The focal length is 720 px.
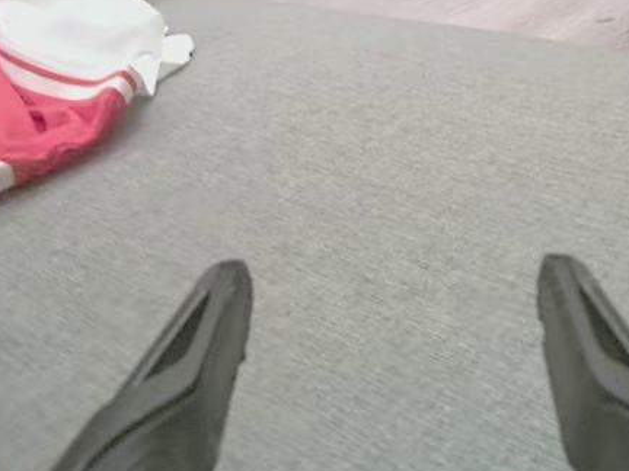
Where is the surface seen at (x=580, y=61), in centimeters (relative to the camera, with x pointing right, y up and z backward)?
(13.4, 8.8, -35.0)

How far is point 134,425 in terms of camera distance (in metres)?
0.08

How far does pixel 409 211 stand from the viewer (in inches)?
9.70

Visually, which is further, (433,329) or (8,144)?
(8,144)

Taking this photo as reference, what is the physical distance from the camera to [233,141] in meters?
0.32

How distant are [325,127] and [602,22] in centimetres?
119.5

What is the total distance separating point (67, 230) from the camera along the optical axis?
0.927ft

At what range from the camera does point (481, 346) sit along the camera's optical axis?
0.625 ft

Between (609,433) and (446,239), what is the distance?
6.08 inches

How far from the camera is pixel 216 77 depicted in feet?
1.26

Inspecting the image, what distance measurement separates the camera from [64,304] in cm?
24.7

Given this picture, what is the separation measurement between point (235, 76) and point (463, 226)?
193mm

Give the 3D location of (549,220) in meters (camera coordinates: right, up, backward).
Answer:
(0.077, 0.005, -0.229)

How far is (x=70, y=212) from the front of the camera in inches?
11.54

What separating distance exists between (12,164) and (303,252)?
141mm

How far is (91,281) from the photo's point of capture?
25.4 cm

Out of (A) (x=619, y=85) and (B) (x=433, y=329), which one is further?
(A) (x=619, y=85)

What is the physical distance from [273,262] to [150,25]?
236 millimetres

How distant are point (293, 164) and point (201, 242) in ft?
0.18

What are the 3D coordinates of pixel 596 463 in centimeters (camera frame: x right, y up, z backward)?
(3.3, -2.7, -8.1)
